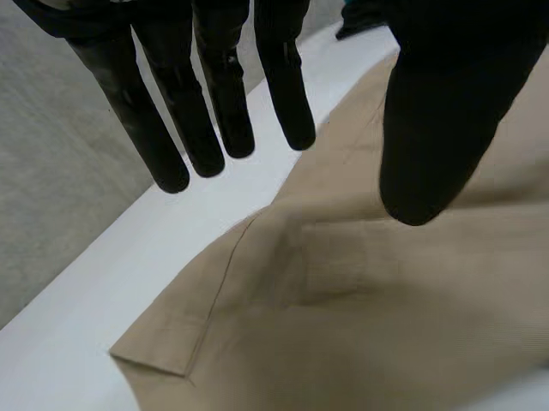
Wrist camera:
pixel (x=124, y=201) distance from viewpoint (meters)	0.61
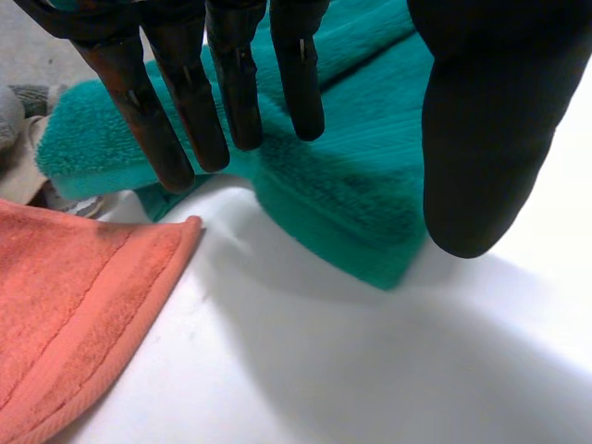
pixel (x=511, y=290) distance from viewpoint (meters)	0.13
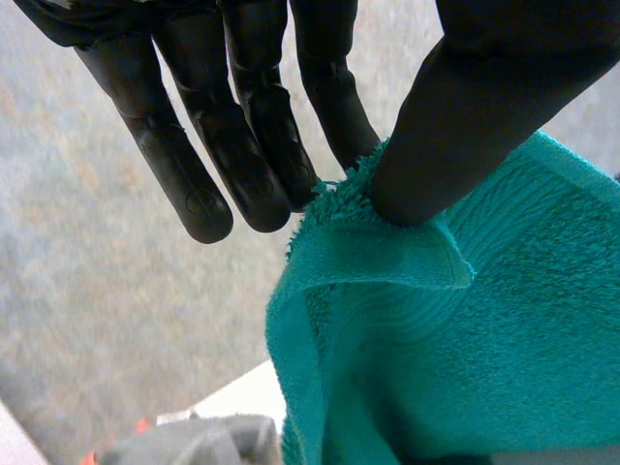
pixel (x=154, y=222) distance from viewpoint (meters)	0.64
